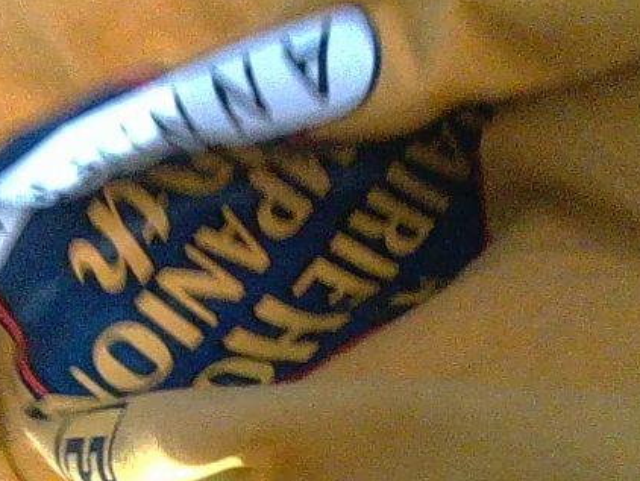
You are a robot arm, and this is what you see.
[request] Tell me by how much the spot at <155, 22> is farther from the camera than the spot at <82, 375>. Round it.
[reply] 5 centimetres.
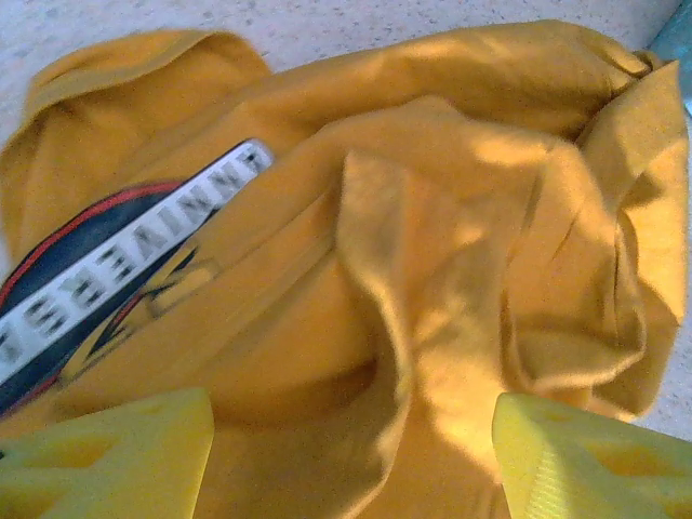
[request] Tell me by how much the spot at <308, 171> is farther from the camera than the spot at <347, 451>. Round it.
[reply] 3 centimetres.
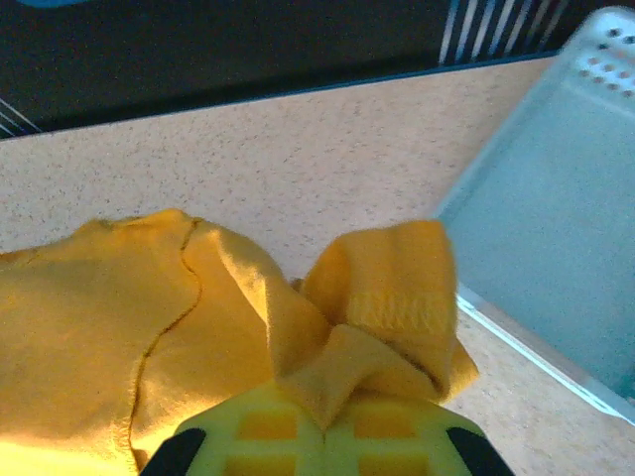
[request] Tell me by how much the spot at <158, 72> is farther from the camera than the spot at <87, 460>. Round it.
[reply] 28 centimetres.
